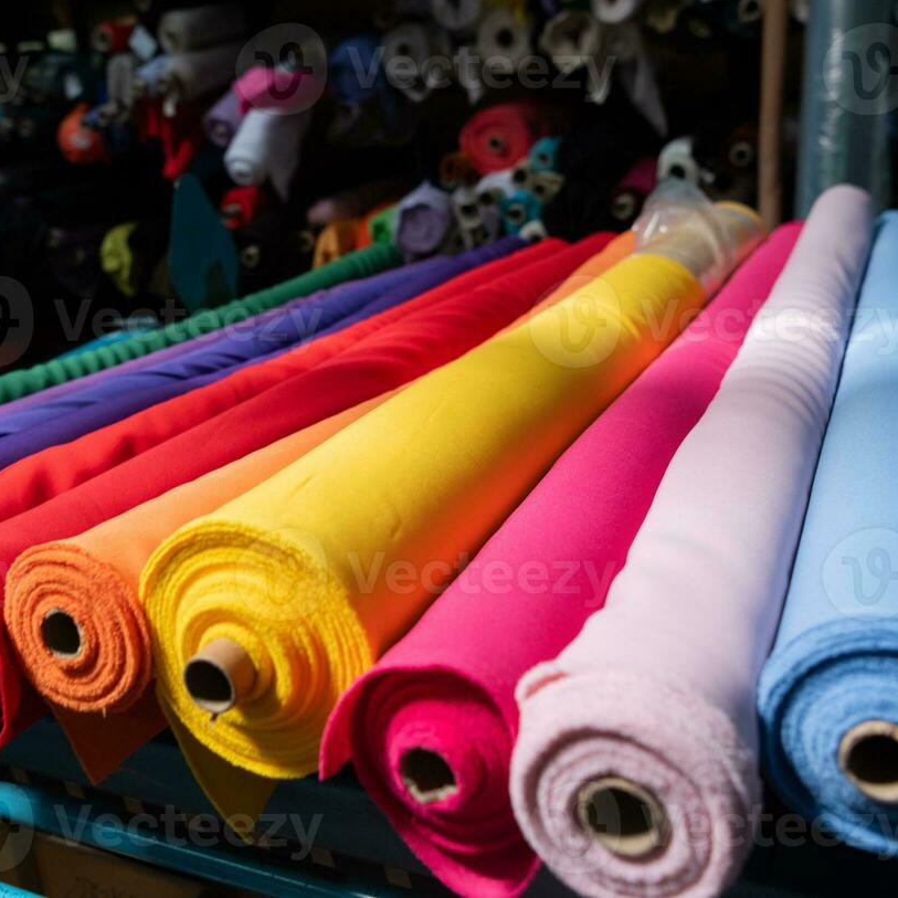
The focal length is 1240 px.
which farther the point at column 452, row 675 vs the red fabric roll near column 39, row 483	The red fabric roll near column 39, row 483
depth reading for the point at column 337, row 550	1127 millimetres
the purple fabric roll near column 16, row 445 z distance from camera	1663 millimetres
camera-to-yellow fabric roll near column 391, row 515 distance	1202 millimetres
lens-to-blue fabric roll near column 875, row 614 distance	988 millimetres
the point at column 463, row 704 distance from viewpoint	1048 millimetres
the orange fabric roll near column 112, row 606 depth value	1189 millimetres
